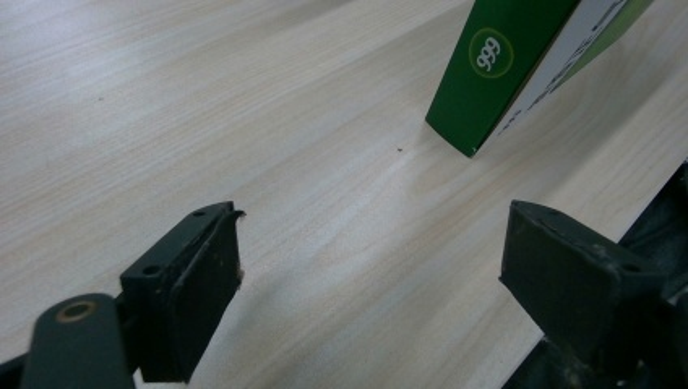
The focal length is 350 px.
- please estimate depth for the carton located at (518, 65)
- About 11.5 cm
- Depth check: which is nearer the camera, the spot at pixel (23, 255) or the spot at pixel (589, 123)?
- The spot at pixel (23, 255)
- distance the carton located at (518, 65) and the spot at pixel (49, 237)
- About 16.7 cm
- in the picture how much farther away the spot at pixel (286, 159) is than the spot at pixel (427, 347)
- About 3.2 cm
